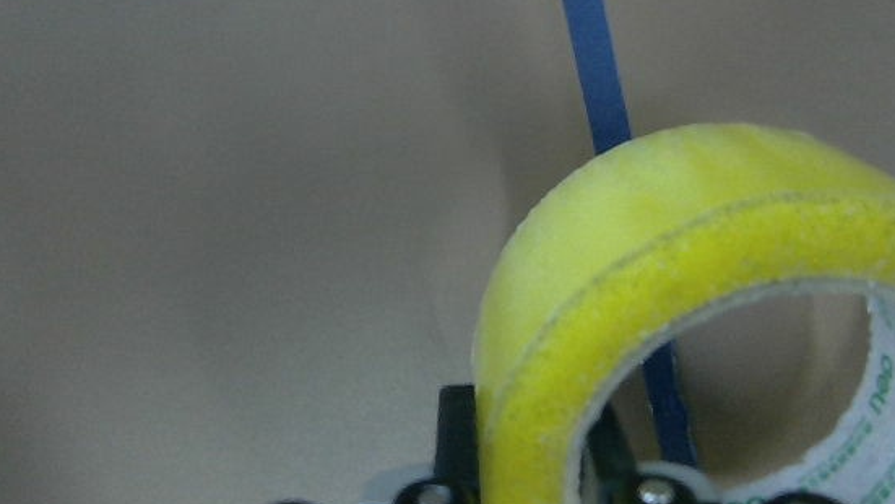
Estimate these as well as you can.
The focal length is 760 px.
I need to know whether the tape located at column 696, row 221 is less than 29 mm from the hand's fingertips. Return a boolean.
False
